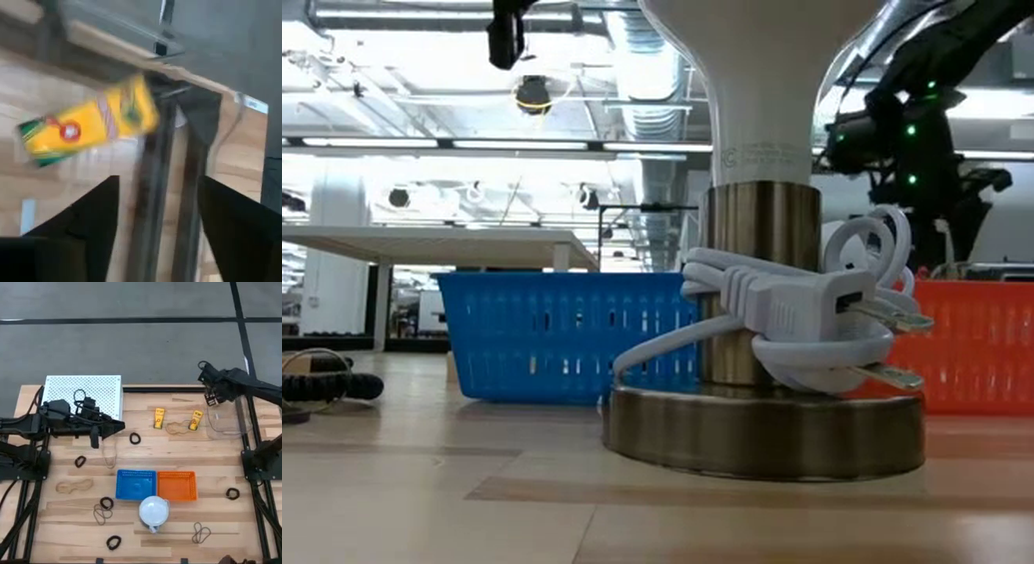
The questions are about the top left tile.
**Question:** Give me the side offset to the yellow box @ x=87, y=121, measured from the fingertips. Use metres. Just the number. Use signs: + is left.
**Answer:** 0.048

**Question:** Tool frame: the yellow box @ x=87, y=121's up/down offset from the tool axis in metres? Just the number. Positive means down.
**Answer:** -0.002

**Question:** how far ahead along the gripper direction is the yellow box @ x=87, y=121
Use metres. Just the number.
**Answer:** 0.093

